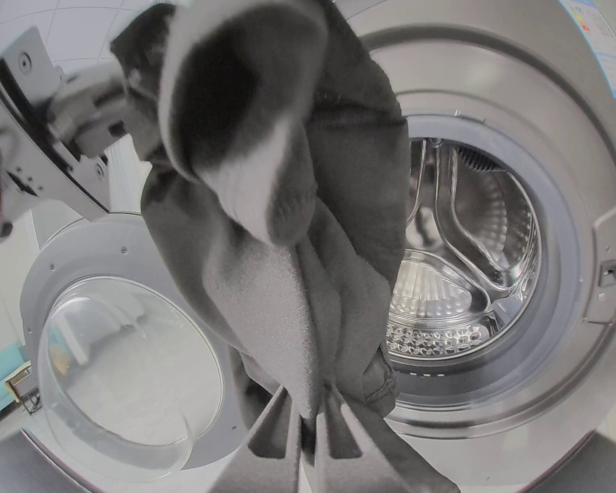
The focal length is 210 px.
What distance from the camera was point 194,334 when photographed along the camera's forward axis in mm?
234

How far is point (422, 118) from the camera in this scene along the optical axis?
0.434ft

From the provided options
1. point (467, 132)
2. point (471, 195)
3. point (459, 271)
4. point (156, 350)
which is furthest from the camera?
point (459, 271)

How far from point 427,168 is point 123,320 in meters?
0.572

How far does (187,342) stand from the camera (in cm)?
23.0

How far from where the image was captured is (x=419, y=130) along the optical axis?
13.6 cm

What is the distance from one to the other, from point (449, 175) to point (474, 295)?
0.892 ft

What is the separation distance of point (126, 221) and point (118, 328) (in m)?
0.143

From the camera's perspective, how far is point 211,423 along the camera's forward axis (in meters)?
0.230

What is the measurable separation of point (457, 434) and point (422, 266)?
340 mm

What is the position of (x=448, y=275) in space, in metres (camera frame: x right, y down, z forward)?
(0.315, 0.059, 0.408)

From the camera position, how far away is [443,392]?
0.190 meters

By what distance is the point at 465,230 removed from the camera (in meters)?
0.368

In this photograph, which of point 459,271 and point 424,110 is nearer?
point 424,110

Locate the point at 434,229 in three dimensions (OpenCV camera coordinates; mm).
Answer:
(265, -40, 397)

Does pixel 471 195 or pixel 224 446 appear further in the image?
pixel 471 195

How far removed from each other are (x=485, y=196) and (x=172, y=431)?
2.352ft

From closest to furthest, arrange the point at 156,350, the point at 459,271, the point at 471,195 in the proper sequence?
the point at 156,350 < the point at 471,195 < the point at 459,271

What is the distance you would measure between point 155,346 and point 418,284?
515 millimetres

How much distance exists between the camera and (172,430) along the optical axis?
0.218 meters

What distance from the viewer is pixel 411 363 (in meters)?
0.261

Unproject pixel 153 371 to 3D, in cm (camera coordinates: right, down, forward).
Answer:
(-21.7, 17.0, 21.3)

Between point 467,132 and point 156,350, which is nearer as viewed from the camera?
point 467,132
